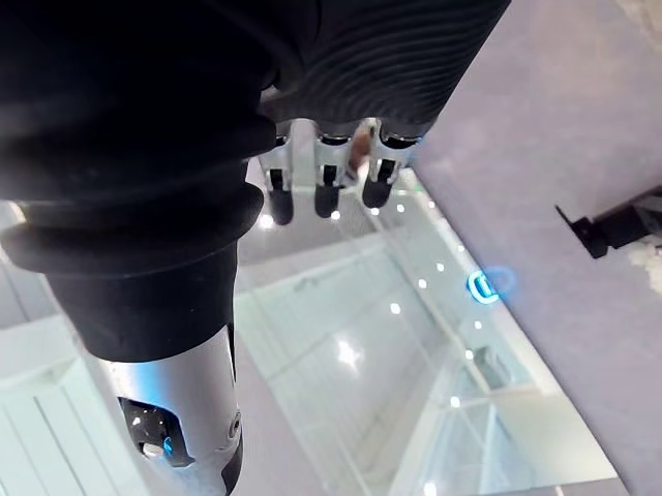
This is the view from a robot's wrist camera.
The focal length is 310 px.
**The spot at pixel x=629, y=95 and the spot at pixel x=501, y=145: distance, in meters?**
0.152 m

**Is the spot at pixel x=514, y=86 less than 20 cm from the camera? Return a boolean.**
False

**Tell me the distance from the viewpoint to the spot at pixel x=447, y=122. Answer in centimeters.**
52.1 cm

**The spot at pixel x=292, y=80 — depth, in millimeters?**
67 mm

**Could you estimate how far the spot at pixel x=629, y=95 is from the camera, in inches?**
14.4 in

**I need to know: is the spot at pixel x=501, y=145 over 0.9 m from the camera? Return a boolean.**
False

